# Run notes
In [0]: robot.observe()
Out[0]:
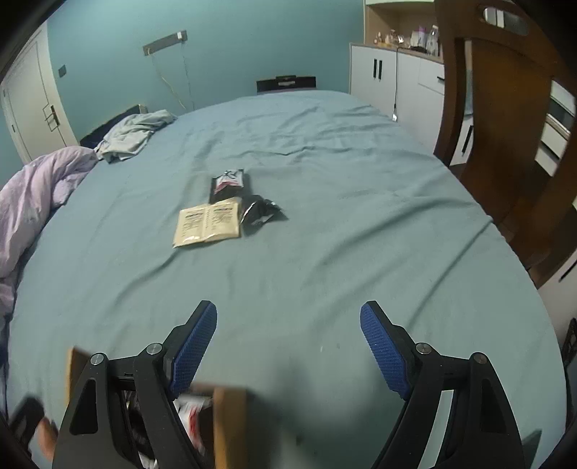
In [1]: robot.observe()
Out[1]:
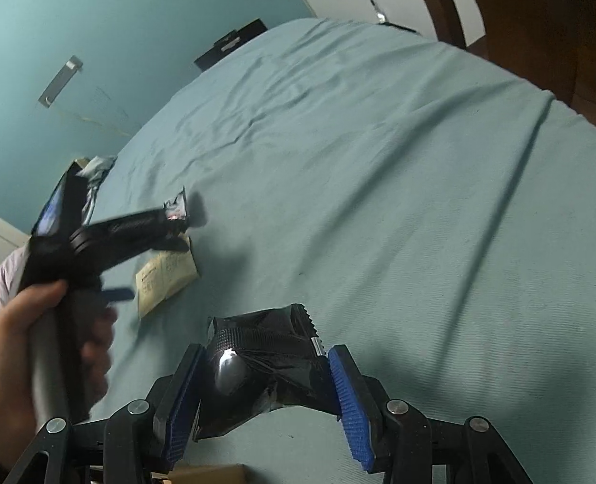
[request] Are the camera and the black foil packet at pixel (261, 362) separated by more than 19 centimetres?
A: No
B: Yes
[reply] A
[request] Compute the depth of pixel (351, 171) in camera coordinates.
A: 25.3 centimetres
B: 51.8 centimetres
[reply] A
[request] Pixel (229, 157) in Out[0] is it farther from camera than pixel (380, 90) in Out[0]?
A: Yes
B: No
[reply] B
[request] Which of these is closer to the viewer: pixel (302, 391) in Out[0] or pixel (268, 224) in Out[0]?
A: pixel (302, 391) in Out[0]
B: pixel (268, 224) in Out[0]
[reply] A
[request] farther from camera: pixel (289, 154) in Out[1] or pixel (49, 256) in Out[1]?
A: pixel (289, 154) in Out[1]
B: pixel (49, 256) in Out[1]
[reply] A
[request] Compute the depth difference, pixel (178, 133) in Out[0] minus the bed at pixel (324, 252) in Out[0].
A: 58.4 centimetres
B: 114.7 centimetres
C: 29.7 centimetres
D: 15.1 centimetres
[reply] C
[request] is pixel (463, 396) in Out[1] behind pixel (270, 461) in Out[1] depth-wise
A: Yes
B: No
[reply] B
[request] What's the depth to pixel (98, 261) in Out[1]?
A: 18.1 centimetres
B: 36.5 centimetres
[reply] A
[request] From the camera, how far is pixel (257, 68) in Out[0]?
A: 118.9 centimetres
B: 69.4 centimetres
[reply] A
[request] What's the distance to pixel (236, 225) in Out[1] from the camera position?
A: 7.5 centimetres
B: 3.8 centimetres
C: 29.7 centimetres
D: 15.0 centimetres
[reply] C
